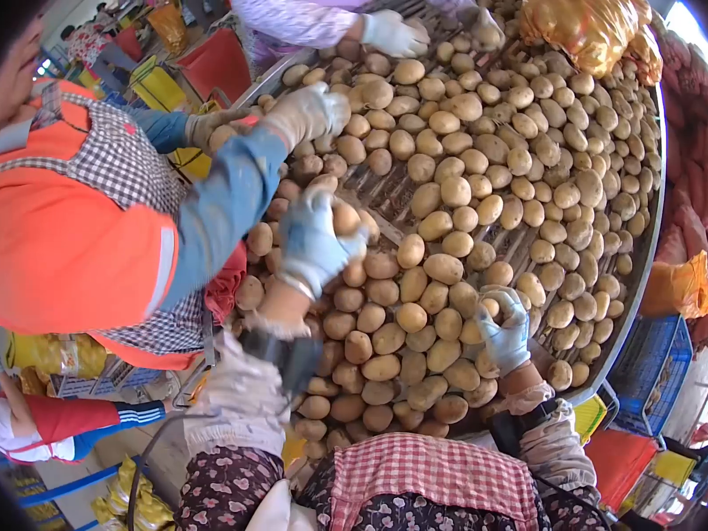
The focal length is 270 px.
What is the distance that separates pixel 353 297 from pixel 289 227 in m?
0.15

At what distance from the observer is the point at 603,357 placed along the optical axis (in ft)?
1.11

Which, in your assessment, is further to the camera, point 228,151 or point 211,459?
point 228,151

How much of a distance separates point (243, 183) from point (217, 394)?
235 millimetres

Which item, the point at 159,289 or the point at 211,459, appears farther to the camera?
the point at 159,289

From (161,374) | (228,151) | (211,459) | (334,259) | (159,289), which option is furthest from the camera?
(161,374)

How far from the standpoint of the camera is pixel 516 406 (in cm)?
28.4

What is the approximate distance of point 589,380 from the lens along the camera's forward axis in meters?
0.34

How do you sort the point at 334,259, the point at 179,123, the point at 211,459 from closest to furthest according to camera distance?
the point at 211,459, the point at 334,259, the point at 179,123

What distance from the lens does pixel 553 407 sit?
265 mm

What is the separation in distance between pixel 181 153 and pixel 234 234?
644 mm

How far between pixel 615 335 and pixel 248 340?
25.68 inches

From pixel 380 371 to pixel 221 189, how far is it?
13.44 inches

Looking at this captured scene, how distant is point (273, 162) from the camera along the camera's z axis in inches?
11.70

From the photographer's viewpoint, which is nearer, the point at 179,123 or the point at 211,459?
the point at 211,459

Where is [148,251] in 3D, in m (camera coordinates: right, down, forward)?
(-0.184, -0.014, 0.193)

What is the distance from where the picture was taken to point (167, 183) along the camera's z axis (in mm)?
337

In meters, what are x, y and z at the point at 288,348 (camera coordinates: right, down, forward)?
(-0.075, 0.095, 0.295)

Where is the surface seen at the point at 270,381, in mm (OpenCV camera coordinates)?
(-97, 134, 284)

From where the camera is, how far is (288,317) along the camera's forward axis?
32.0cm

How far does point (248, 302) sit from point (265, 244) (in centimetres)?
10.1

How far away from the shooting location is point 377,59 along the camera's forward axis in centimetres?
45.0

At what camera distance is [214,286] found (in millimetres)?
397
